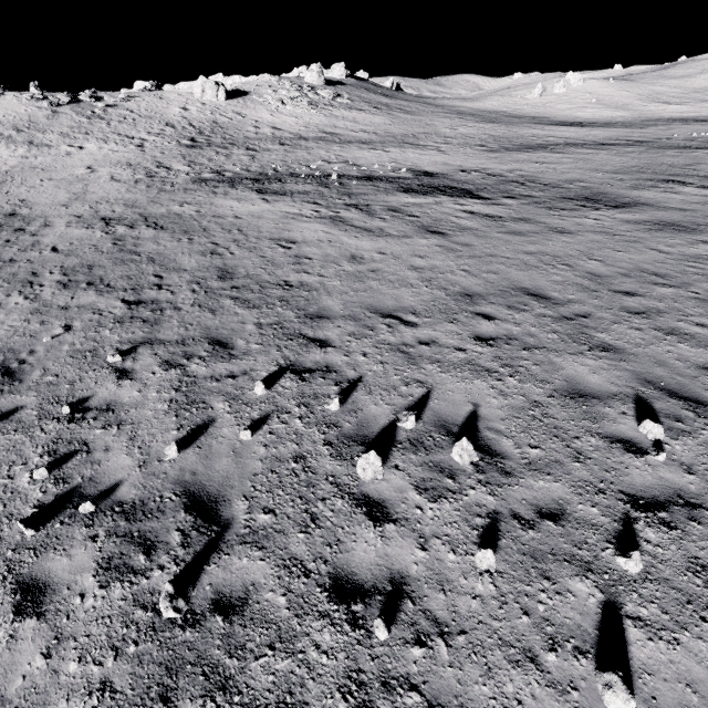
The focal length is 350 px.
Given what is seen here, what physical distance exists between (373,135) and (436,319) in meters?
36.0

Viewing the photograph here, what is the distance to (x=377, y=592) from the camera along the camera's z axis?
4.00 meters

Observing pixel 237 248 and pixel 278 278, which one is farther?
pixel 237 248

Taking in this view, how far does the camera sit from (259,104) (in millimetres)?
44875

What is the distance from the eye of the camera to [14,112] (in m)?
35.0

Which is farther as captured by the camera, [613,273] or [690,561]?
[613,273]

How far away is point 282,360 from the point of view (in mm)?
7527

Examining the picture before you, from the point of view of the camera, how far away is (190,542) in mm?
4500

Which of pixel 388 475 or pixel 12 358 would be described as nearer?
pixel 388 475

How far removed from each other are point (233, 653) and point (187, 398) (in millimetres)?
4217

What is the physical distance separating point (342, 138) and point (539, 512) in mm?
39099

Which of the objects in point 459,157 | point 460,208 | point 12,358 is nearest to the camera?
point 12,358

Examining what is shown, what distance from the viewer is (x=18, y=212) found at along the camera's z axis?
1700cm

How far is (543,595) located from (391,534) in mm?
1776

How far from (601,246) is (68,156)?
122 feet

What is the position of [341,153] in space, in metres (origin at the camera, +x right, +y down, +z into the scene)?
(-1.08, -17.12, 30.19)

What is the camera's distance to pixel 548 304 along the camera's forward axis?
9.12m

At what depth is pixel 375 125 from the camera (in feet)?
137

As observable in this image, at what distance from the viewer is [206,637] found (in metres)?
3.71

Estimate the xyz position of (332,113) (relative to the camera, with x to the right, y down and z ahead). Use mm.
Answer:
(-2784, -31053, 45688)

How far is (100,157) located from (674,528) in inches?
1504

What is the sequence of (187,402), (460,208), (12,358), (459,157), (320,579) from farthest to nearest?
(459,157)
(460,208)
(12,358)
(187,402)
(320,579)

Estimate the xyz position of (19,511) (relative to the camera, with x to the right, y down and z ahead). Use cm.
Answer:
(-464, 218, 491)
